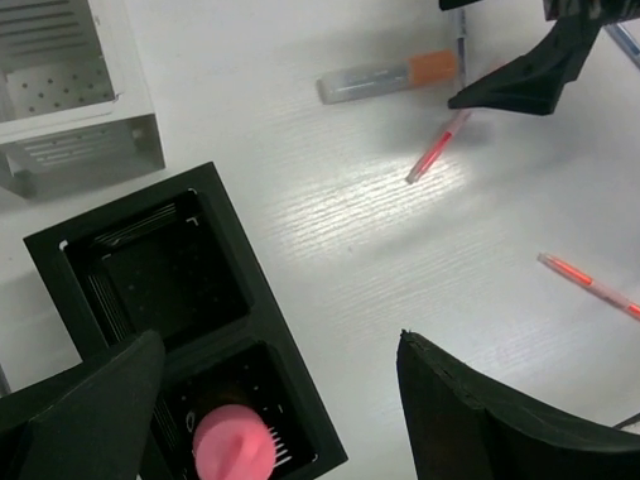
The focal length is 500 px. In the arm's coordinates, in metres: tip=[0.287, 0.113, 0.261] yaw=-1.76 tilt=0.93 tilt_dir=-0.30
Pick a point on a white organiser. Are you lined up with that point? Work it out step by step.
White organiser: at (30, 68)
Where the gripper would land if lowered vertically: (252, 328)
Gap right in the image ≈ -0.152 m
Gap up in the image ≈ 0.184 m
Image right, in the arm's axes = (cos(yaw), sin(yaw)) = (cos(-1.76), sin(-1.76)) = (-0.188, -0.982)
Image up, in the arm's axes = (-sin(yaw), cos(yaw)) = (0.982, -0.188)
Move = gap right × image right + gap up × image up = -0.152 × (-0.188, -0.982) + 0.184 × (0.982, -0.188) = (0.209, 0.115) m
Target = tip + move = (0.287, 0.113) + (0.209, 0.115) = (0.496, 0.228) m
Distance to move = √(0.209² + 0.115²) = 0.239 m
Lined up (within 0.02 m)? 0.239 ≥ 0.02, so no
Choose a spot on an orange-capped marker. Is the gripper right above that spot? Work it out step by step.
Orange-capped marker: at (561, 267)
Where the gripper would land if lowered vertically: (252, 328)
Gap right in the image ≈ 0.293 m
Gap up in the image ≈ 0.046 m
Image right, in the arm's axes = (cos(yaw), sin(yaw)) = (cos(-1.76), sin(-1.76)) = (-0.188, -0.982)
Image up, in the arm's axes = (-sin(yaw), cos(yaw)) = (0.982, -0.188)
Move = gap right × image right + gap up × image up = 0.293 × (-0.188, -0.982) + 0.046 × (0.982, -0.188) = (-0.010, -0.296) m
Target = tip + move = (0.287, 0.113) + (-0.010, -0.296) = (0.277, -0.183) m
Distance to move = √((-0.010)² + (-0.296)²) = 0.296 m
Lined up (within 0.02 m)? 0.296 ≥ 0.02, so no
